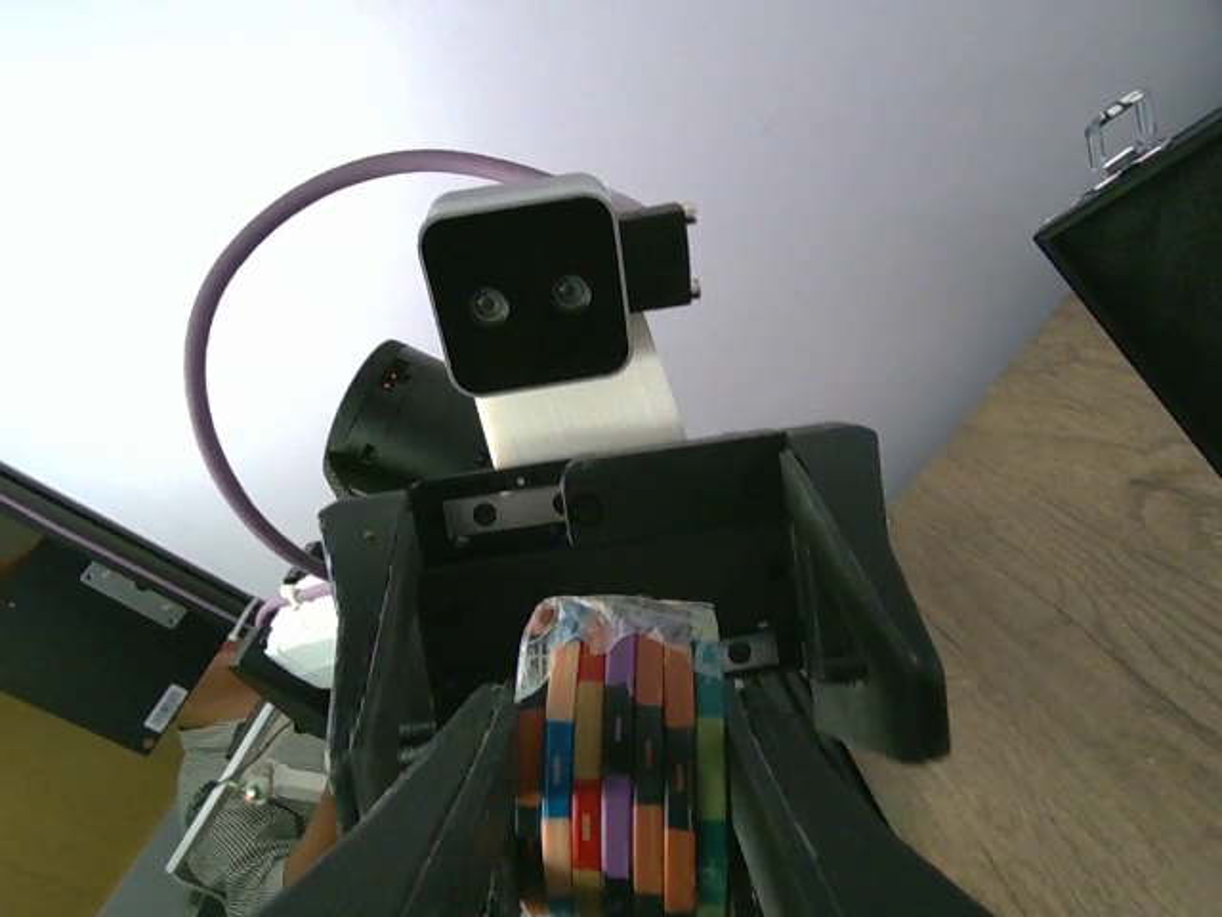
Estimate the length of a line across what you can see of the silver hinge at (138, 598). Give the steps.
Actual size ~ 10.4 cm
Endpoints: (86, 571), (181, 621)
Apparent size = sqrt((181 - 86)**2 + (621 - 571)**2) = 107 px
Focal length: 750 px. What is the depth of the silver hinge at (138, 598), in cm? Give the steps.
Depth = focal length * actual size / apparent size = 750 * 10.4 / 107 = 72.9 cm
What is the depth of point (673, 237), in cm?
16.8
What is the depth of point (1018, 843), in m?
0.43
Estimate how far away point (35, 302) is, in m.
0.68
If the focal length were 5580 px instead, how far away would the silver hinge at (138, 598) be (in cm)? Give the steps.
Depth = focal length * actual size / apparent size = 5580 * 10.4 / 107 = 542.4 cm
